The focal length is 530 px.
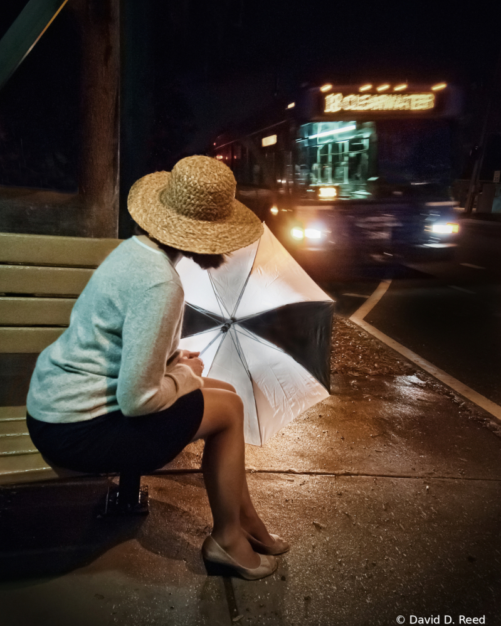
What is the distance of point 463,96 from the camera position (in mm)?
9440

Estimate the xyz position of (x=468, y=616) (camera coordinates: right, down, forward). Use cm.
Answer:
(91, 127, 221)

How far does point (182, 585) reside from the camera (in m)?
2.28

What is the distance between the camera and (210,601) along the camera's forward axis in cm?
221

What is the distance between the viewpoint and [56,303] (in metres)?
2.78

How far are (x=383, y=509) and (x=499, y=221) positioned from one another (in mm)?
23493

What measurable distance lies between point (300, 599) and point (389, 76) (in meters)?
9.14

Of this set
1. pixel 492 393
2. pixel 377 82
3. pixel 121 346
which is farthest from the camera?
pixel 377 82

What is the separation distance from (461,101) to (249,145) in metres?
5.70

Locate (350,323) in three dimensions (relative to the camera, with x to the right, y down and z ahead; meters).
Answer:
(1.22, 0.13, 6.46)

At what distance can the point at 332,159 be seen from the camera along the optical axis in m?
9.81

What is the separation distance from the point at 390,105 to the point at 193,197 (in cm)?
848

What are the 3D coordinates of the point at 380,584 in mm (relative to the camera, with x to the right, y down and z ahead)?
(580, 1206, 2355)

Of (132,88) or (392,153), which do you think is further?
(392,153)

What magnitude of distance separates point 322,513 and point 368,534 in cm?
26

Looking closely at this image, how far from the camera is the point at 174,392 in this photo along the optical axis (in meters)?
2.05

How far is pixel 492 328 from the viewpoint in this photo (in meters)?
6.61

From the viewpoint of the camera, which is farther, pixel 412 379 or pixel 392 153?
pixel 392 153

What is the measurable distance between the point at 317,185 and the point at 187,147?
38.0 feet

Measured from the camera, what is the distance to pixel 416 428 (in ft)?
12.6

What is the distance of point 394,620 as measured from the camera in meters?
2.18

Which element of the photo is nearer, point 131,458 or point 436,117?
point 131,458

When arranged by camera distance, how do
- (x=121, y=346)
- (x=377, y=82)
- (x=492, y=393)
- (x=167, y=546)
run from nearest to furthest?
(x=121, y=346) < (x=167, y=546) < (x=492, y=393) < (x=377, y=82)
